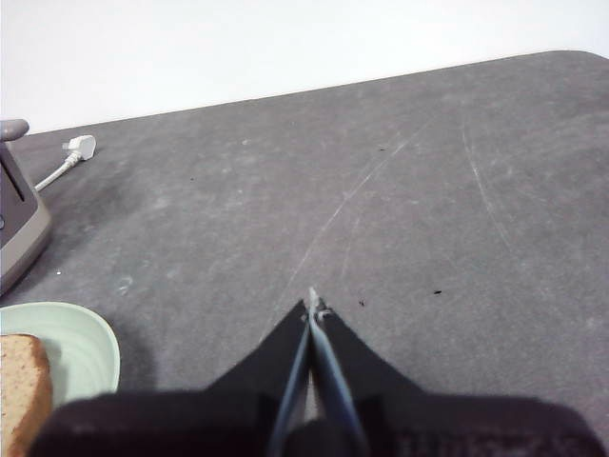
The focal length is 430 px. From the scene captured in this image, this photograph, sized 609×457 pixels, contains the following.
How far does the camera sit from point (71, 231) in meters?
0.44

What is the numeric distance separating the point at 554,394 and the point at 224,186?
14.45 inches

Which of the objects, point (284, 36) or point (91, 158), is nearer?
point (91, 158)

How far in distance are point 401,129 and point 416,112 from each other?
5.8 cm

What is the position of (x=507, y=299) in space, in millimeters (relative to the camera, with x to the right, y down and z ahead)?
(127, 47, 281)

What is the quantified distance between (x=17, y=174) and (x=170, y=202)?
5.47 inches

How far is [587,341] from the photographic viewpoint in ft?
0.81

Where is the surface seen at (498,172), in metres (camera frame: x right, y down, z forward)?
(0.178, -0.052, 0.413)

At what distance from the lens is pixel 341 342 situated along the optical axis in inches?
3.92

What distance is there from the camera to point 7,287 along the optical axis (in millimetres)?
353

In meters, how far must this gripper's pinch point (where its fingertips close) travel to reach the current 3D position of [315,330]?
0.02

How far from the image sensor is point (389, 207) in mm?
394

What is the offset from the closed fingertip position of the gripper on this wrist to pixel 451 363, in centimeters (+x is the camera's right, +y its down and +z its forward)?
(8.0, 5.2, 11.4)

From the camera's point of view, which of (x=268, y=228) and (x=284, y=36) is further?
(x=284, y=36)

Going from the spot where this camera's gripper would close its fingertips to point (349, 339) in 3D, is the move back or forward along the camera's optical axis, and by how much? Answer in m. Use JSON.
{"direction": "back", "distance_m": 0.032}

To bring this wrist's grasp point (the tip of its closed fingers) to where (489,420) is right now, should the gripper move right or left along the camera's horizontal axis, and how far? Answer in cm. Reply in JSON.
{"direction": "right", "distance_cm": 2.2}

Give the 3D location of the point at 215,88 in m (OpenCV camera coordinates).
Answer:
(-0.166, -0.240, 0.741)

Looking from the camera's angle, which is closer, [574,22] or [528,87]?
[528,87]

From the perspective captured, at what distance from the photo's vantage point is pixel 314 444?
0.08 meters

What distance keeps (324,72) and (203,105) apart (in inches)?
8.62

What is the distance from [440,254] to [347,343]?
0.24 meters

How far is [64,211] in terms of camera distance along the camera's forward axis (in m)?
0.48

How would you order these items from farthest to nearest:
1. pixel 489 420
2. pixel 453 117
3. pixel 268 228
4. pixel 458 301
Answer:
pixel 453 117
pixel 268 228
pixel 458 301
pixel 489 420

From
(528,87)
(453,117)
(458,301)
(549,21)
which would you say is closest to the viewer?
(458,301)

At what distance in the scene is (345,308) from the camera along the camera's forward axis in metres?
0.30

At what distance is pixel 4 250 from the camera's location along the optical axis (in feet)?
1.15

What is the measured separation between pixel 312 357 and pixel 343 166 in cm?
37.9
